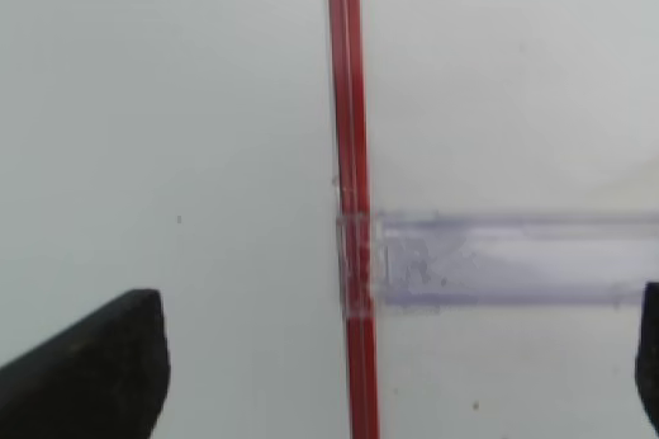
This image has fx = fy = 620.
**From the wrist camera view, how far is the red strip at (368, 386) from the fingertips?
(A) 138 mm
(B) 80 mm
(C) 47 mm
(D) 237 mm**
(A)

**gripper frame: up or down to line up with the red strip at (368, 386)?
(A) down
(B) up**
(A)

